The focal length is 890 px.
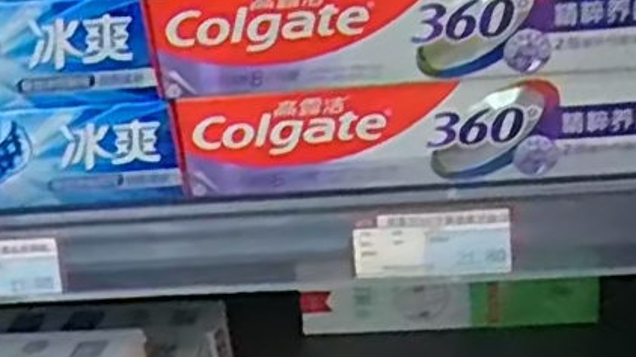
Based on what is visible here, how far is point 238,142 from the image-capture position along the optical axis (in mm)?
425

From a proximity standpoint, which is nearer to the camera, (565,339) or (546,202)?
(546,202)

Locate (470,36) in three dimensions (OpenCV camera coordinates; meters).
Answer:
(0.066, -0.062, 0.384)

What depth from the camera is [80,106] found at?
0.425 m

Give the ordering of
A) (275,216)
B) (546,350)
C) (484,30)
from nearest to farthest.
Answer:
(484,30) → (275,216) → (546,350)

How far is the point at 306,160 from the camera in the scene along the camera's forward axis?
43.0 cm

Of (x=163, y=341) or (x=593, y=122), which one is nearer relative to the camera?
(x=593, y=122)

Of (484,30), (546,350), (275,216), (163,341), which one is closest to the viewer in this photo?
(484,30)

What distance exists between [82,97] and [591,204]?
249 millimetres

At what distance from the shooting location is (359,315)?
0.738 metres

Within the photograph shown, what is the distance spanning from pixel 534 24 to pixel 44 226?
258 millimetres

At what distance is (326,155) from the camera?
0.428 metres

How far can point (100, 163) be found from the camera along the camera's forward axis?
17.23 inches

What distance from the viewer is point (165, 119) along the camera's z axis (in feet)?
1.394

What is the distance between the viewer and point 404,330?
73.9 centimetres

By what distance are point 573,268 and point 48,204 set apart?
260 millimetres

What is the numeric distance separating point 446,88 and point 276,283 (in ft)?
0.438

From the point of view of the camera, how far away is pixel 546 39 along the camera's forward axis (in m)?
0.390

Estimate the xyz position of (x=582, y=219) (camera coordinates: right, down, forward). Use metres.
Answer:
(0.127, 0.020, 0.427)

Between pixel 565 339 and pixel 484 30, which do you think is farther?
pixel 565 339

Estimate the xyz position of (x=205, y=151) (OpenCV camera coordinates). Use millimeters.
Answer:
(-54, -13, 429)

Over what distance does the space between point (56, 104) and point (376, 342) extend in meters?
0.400

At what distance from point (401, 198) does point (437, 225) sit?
22 millimetres
